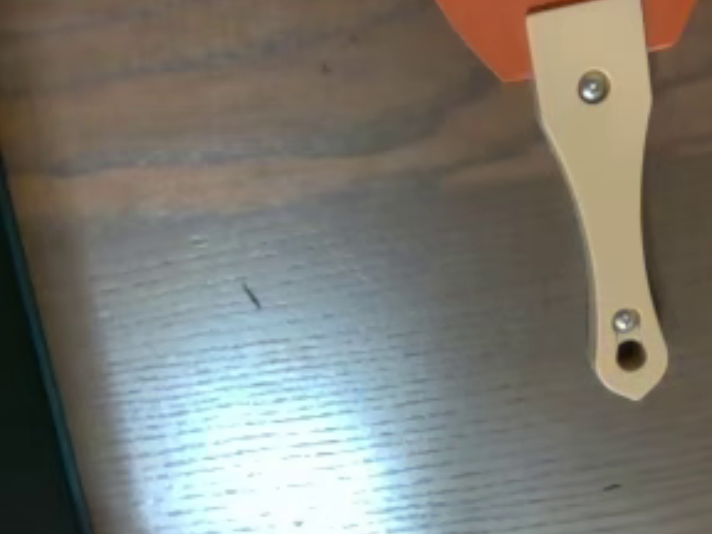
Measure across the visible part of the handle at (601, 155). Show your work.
Real span ≈ 12.5 cm
Opposite edges: (582, 3), (632, 396)
Span in the image = √((632 − 582)² + (396 − 3)²) = 396 px
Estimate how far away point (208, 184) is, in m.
0.262
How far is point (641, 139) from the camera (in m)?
0.243
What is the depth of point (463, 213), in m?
0.267
